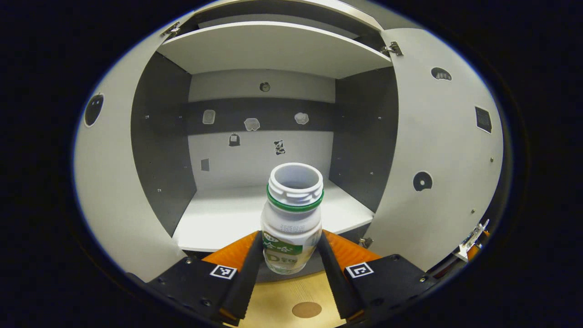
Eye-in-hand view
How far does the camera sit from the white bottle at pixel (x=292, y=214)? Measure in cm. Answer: 8.7 cm.
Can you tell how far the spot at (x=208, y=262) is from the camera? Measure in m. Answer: 0.064 m.
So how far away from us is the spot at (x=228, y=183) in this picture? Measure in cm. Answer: 46.0 cm.
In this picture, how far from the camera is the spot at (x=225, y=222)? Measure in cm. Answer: 28.6 cm.
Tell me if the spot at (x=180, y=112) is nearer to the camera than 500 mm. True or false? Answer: True.
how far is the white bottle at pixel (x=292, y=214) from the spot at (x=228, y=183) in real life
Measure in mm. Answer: 431 mm.
